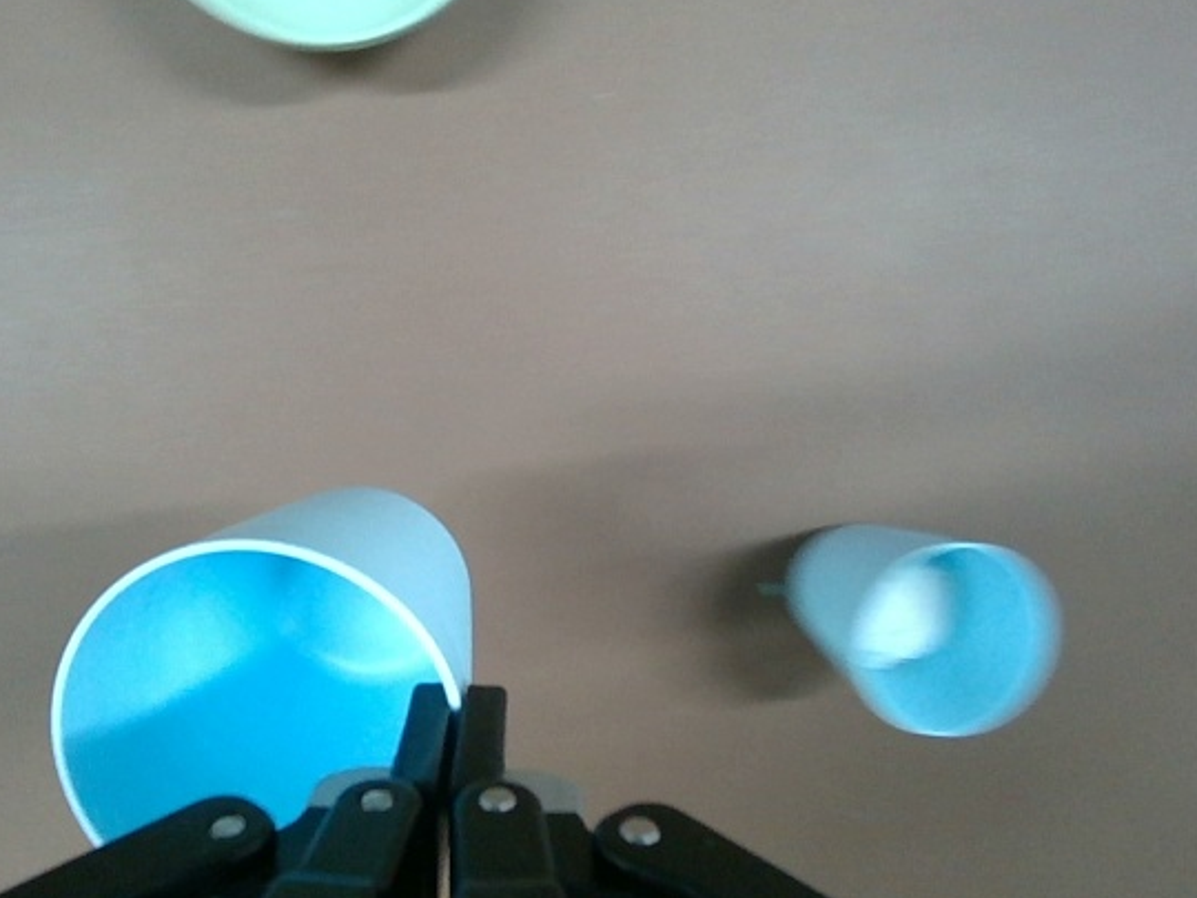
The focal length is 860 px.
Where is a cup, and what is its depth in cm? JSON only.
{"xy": [940, 626], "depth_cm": 37.7}
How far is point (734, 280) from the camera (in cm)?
37.7
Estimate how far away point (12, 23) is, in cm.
33.6
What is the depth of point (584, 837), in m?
0.117
